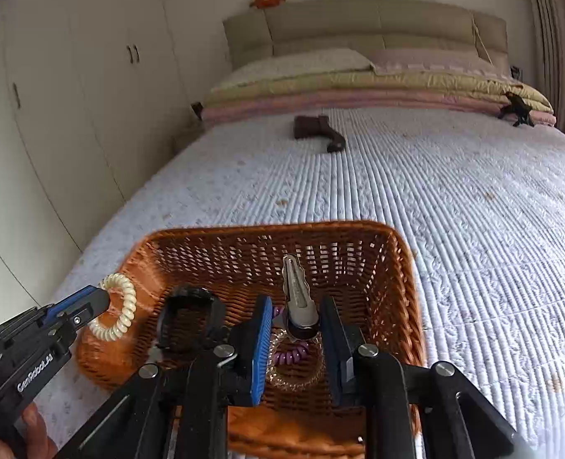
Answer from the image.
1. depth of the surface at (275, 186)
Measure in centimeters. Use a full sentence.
The distance between the lens and the surface at (275, 186) is 45.1 cm.
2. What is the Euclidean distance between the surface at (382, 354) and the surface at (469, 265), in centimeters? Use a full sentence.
Measured in 3D, the distance from the surface at (382, 354) to the surface at (469, 265) is 23.7 cm.
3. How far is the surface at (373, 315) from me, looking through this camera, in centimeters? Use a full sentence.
The surface at (373, 315) has a depth from the camera of 19.3 cm.
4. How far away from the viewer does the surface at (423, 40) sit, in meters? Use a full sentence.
The surface at (423, 40) lies at roughly 1.020 m from the camera.
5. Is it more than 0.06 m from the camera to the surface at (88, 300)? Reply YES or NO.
YES
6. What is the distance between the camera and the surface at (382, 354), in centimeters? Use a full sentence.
From the viewpoint of this photo, the surface at (382, 354) is 7.4 cm away.
